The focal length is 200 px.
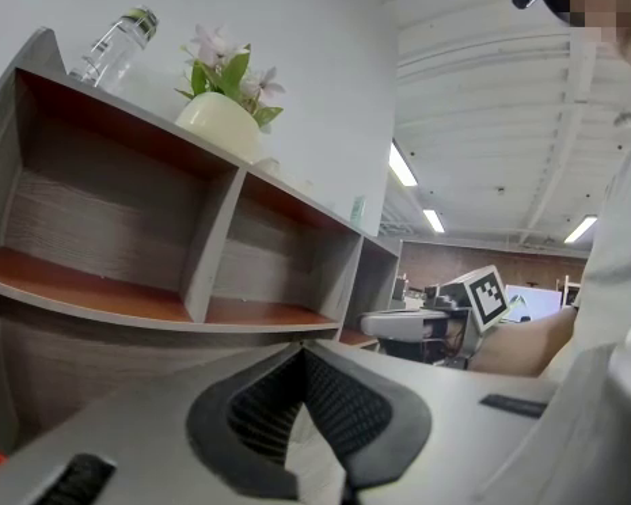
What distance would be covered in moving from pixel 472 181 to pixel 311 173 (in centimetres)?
305.8

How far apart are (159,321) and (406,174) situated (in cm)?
248.6

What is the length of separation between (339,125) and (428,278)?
4.726m

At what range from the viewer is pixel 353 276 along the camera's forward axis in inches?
17.78

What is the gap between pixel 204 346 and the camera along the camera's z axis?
347 mm

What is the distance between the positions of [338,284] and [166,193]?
1.279 ft

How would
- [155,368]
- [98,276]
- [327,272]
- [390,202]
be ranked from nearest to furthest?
[98,276], [155,368], [327,272], [390,202]

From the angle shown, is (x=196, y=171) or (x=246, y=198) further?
(x=246, y=198)

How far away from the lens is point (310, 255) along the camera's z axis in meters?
0.528

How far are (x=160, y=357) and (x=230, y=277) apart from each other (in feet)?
0.659

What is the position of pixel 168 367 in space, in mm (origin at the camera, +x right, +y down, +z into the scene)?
(-266, 220, 296)

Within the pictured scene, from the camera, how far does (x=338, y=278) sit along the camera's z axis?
47.2 cm

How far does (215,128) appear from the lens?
0.678 feet

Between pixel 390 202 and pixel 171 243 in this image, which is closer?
pixel 171 243

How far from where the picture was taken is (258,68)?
0.342 metres

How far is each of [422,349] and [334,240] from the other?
32.9 centimetres

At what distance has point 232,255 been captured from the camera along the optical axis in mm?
373

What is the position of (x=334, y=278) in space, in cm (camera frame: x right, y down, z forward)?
(4.5, 6.2, 47.9)

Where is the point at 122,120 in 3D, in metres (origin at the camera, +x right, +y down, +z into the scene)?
(-0.206, -0.146, 0.139)

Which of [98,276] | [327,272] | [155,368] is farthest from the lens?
[327,272]

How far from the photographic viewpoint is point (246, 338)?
1.374 feet

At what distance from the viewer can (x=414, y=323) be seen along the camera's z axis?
21.3cm
